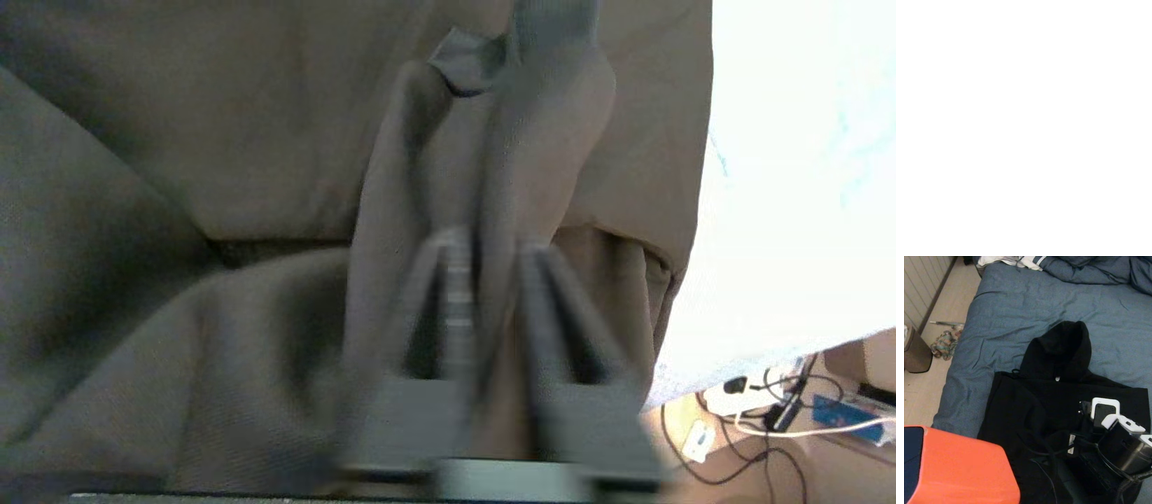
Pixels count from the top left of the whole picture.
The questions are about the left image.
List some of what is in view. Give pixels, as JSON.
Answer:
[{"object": "garment", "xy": [209, 175]}]

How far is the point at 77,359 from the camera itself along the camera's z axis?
0.549ft

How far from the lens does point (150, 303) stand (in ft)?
0.57
